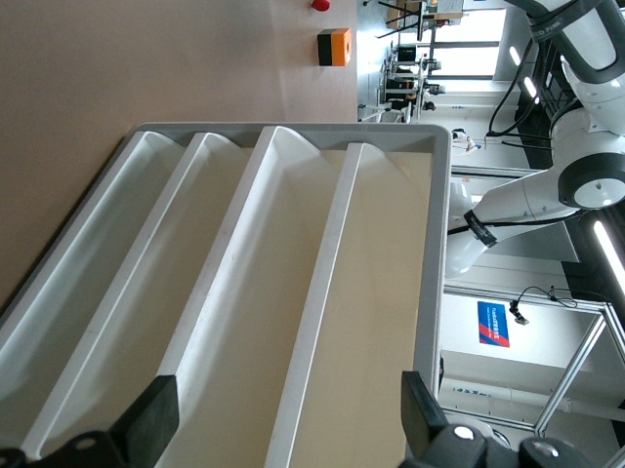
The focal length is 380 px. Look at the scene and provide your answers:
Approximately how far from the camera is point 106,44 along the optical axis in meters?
0.322

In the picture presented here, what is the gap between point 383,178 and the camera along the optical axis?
1.007ft

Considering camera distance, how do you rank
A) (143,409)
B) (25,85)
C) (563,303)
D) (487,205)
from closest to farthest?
(143,409), (25,85), (487,205), (563,303)

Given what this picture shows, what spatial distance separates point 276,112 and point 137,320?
0.534 metres

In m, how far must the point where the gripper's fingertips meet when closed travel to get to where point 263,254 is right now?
0.123

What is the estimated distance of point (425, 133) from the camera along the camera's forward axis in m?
0.281

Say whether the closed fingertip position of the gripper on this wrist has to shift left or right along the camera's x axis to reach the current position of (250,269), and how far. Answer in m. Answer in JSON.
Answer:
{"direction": "left", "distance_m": 0.035}

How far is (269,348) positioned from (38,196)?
8.05 inches

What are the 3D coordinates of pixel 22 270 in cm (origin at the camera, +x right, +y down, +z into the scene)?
(-21.1, 2.3, 27.0)

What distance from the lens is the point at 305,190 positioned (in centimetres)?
32.0

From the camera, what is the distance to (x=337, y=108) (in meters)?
1.175

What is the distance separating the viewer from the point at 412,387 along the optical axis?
13.4 cm

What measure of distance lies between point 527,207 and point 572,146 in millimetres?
152

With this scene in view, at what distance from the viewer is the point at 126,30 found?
341mm

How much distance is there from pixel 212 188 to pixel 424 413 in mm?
255

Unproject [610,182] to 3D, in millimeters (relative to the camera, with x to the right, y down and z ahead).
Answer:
(428, -80, 543)

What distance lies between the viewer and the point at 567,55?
0.468 meters

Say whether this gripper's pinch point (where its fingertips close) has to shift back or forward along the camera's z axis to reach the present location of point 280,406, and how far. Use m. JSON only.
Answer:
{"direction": "forward", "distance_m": 0.031}

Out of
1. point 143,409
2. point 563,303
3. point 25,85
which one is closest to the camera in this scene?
point 143,409

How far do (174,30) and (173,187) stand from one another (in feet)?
0.719

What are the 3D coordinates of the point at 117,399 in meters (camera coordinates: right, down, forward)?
(-0.124, 0.101, 0.235)

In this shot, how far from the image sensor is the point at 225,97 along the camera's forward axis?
0.520 meters

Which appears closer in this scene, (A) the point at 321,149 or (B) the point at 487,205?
(A) the point at 321,149

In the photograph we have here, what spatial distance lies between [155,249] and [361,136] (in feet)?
0.586

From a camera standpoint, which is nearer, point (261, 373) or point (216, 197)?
point (261, 373)

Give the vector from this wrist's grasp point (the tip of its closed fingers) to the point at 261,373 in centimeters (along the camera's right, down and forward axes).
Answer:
(-2.4, 2.4, 7.4)

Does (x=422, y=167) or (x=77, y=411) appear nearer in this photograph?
(x=77, y=411)
